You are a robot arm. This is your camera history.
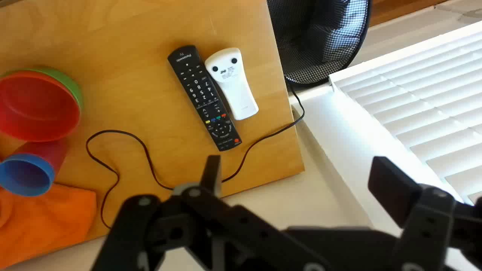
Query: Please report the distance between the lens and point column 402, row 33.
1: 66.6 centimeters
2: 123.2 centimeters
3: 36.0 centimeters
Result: 2
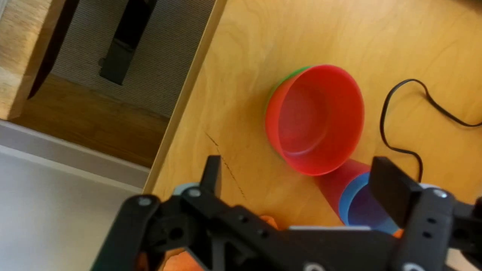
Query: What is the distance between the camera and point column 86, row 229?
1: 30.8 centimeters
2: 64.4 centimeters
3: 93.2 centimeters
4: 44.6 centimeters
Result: 2
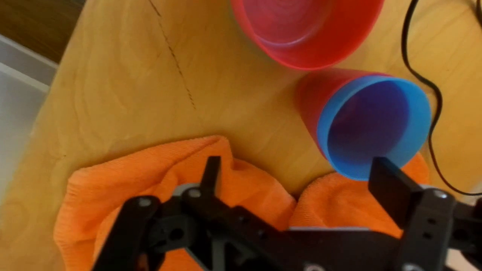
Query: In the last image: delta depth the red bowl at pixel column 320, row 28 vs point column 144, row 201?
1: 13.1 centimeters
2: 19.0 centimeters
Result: 1
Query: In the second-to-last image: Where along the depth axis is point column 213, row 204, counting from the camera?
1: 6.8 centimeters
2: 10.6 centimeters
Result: 2
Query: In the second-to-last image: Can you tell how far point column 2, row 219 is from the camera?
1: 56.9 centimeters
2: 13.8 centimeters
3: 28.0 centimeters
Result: 1
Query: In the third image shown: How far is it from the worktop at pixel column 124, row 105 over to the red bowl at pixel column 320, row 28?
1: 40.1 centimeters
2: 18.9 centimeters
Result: 2
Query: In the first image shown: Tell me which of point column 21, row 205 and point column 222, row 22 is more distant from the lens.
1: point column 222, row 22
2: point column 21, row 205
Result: 2
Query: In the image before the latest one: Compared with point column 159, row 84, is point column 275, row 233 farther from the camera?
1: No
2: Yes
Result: 1
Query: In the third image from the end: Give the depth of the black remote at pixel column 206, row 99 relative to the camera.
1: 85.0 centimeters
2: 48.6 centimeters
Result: 2
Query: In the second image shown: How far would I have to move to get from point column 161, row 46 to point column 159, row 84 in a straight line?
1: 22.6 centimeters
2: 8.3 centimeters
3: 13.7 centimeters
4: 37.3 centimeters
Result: 3
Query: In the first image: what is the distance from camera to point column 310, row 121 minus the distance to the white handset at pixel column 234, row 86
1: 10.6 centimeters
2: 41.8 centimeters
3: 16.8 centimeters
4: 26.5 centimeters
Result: 4
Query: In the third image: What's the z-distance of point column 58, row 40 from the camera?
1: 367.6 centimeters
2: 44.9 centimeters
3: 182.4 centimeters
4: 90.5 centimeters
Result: 4
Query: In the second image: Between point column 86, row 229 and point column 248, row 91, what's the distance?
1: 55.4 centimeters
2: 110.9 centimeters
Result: 1
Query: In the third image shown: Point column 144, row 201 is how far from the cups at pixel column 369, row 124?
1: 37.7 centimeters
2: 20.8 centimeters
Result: 2
